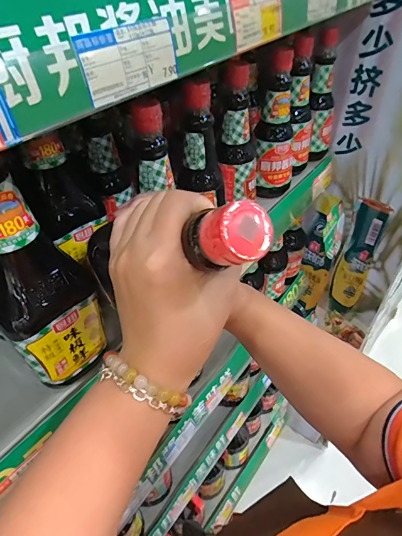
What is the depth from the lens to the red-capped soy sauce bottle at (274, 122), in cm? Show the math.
Opposite edges: (274, 48), (273, 197)
True size across the view ≈ 23.2 cm
Size in pixels = √((274 - 273)² + (197 - 48)²) = 149 px
Focal length ≈ 370 px
Distance = focal length · true size / size in pixels = 370 · 23.2 / 149 = 57.6 cm
